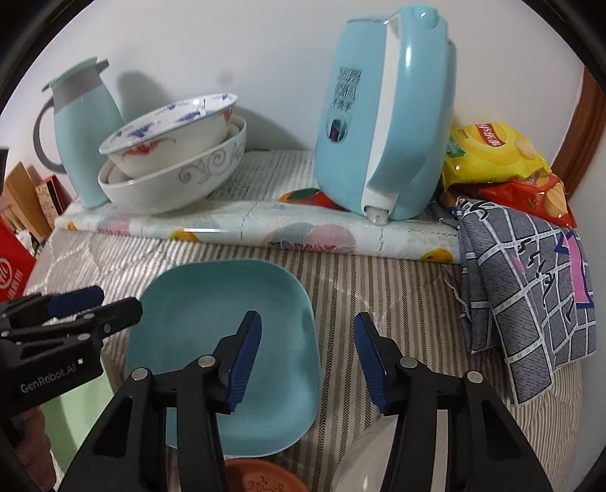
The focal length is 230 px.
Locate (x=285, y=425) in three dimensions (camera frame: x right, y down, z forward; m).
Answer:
(-0.014, 0.106, 0.120)

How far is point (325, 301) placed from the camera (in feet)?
0.626

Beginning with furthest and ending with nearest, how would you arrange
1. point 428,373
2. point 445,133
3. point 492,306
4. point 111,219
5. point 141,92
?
point 141,92
point 111,219
point 445,133
point 492,306
point 428,373

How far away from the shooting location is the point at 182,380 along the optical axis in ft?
0.205

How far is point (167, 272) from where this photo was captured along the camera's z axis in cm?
16.6

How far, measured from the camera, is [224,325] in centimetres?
16.8

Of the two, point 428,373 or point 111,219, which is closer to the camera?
point 428,373

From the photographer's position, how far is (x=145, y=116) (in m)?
0.232

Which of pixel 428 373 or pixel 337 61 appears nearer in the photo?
pixel 428 373

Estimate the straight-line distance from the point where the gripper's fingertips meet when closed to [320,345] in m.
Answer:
0.051

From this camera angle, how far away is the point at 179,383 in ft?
0.199

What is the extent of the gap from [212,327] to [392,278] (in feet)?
0.529

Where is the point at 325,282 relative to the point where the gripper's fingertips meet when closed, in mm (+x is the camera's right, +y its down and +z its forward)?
(15, -16, 72)

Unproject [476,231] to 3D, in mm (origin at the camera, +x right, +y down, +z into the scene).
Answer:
(143, -22, 160)

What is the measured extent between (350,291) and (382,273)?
0.121 feet

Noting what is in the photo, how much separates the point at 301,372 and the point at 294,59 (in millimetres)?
350

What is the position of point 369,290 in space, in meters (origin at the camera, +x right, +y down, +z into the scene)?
(0.054, 0.028, 0.197)

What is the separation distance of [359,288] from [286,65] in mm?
295

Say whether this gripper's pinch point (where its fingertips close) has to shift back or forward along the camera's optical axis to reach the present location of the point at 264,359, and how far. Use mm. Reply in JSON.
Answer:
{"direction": "forward", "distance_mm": 26}

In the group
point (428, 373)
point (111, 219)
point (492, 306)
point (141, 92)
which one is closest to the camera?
point (428, 373)

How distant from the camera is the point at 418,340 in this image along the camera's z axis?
0.559ft

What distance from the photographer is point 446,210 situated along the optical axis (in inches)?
9.32

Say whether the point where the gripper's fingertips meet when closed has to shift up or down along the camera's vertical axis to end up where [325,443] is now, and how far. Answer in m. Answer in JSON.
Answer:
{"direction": "down", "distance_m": 0.093}

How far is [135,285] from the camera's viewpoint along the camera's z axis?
190 mm

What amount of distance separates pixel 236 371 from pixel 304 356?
0.267 feet

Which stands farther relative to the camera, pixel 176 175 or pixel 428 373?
pixel 176 175

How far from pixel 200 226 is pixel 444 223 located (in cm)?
25.0
